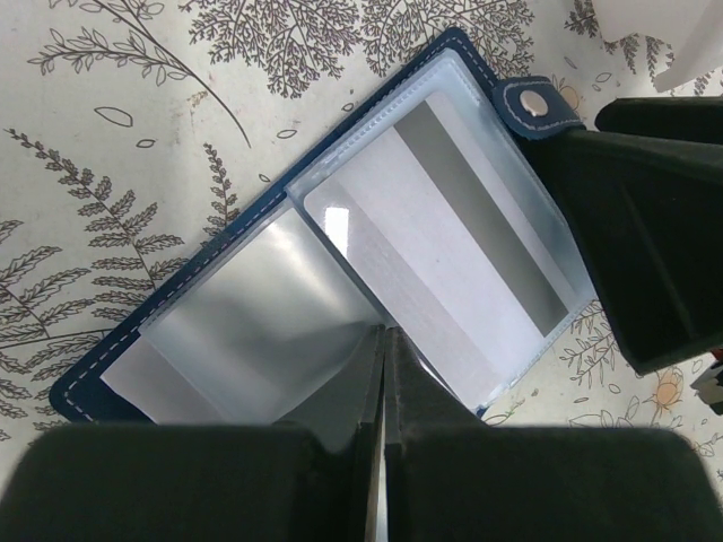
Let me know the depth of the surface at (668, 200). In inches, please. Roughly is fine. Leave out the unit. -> 5
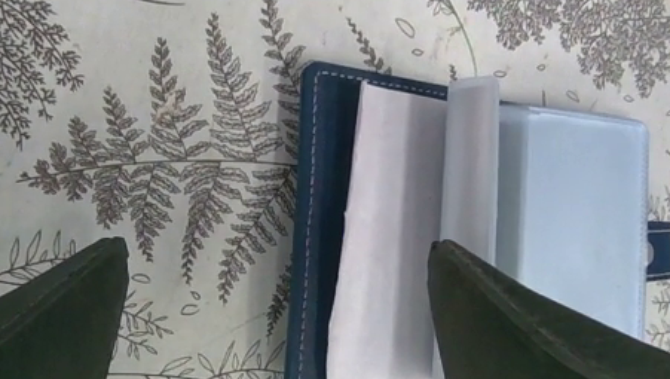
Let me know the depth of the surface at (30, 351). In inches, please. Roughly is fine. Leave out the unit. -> 4
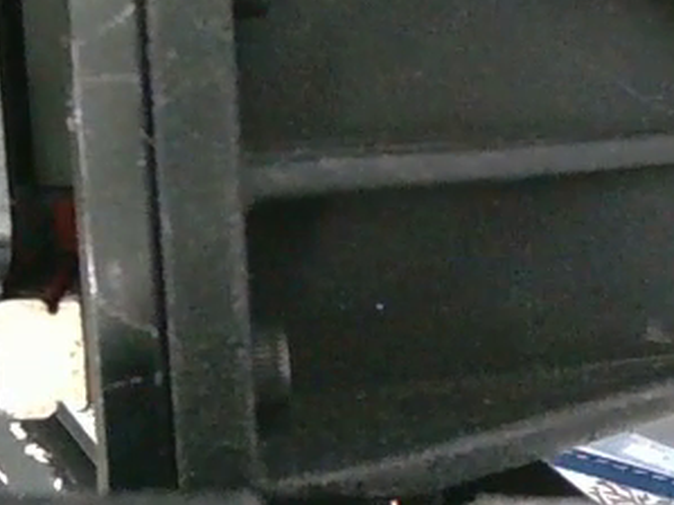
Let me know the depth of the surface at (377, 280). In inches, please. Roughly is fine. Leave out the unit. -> 3
